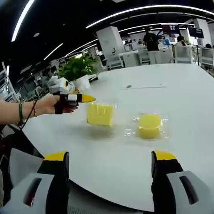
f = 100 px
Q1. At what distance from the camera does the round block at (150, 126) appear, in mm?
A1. Roughly 275 mm.

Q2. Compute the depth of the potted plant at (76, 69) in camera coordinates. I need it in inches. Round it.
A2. The camera is 28 in from the potted plant at (76, 69).

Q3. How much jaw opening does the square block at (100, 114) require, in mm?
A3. 95 mm or so.

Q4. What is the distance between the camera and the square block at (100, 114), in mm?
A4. 354 mm from the camera.

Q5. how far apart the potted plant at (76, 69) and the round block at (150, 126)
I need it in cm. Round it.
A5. My estimate is 68 cm.

